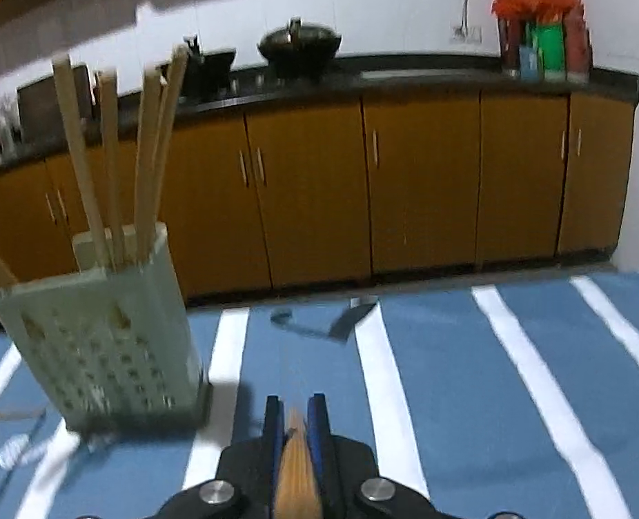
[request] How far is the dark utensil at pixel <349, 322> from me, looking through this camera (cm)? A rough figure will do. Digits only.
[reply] 40
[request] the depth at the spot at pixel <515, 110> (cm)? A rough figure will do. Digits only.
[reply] 133
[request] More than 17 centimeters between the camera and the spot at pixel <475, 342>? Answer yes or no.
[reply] yes
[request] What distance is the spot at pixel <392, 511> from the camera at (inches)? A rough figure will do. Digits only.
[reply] 3
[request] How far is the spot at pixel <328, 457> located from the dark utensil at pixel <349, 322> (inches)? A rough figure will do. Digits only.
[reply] 12
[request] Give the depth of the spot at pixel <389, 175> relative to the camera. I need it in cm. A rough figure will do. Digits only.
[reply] 143
